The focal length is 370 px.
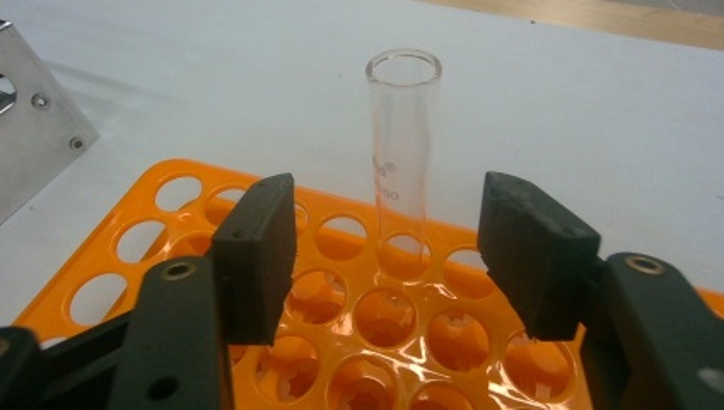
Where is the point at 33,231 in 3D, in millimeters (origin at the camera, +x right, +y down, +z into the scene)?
(-171, 14, 192)

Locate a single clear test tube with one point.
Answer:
(402, 163)

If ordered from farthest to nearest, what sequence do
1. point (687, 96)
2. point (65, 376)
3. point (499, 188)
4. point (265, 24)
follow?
point (265, 24) → point (687, 96) → point (499, 188) → point (65, 376)

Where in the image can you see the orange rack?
(110, 275)

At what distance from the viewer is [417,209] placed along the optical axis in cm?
10.0

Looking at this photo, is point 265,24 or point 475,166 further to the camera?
point 265,24

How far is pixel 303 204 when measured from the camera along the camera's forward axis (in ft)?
0.454

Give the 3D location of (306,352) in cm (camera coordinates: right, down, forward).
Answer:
(-1.6, 4.4, 10.9)

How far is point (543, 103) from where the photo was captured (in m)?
0.238

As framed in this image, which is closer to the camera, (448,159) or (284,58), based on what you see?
(448,159)

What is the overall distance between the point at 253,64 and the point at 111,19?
5.90 inches

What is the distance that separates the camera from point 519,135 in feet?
0.728

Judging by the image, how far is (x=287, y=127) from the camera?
232 millimetres

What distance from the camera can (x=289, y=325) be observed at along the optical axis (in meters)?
0.111

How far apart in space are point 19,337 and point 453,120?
219 millimetres

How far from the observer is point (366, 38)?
288mm

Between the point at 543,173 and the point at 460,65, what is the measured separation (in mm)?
106

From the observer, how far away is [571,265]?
7.2 cm

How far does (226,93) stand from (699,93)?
312 mm
